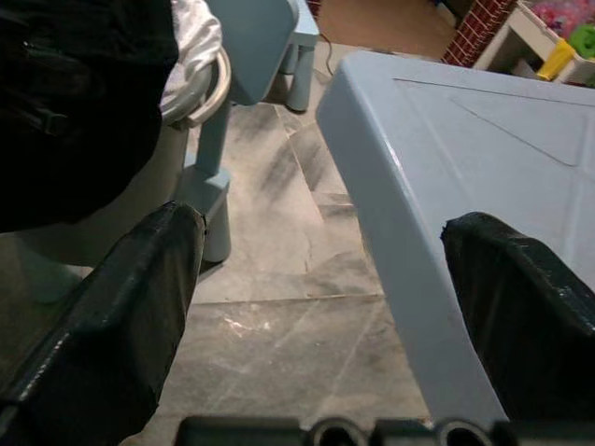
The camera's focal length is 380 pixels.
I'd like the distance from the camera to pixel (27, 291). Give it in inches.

32.5 in.

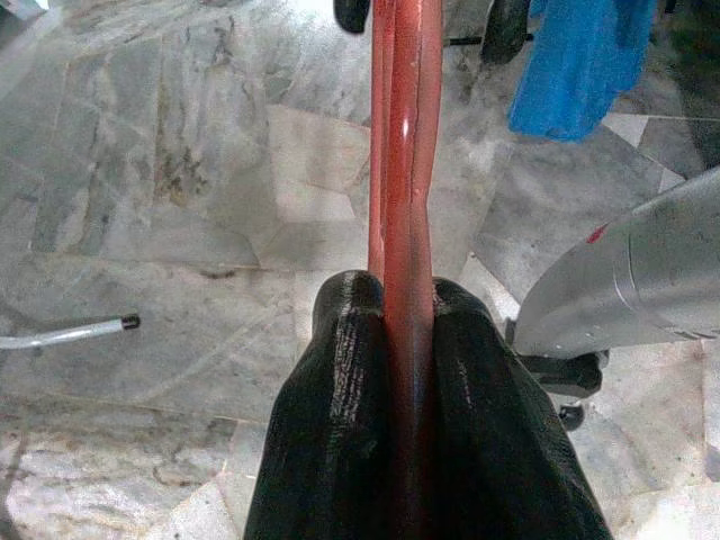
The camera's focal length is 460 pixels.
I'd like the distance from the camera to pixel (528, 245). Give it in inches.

35.2 in.

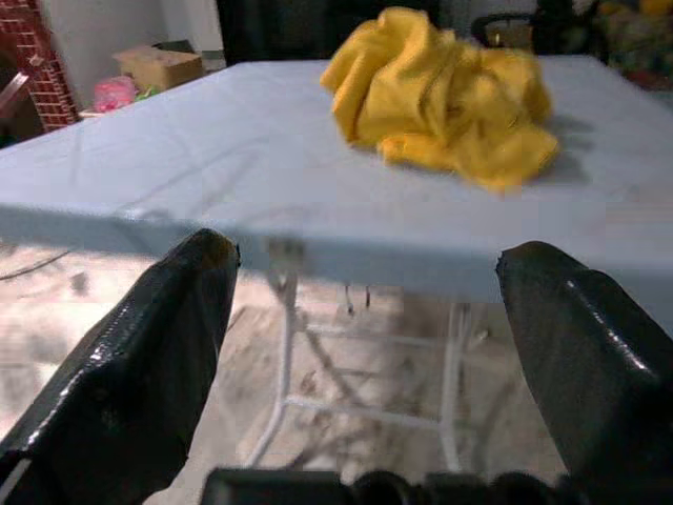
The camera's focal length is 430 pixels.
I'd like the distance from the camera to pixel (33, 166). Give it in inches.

17.3 in.

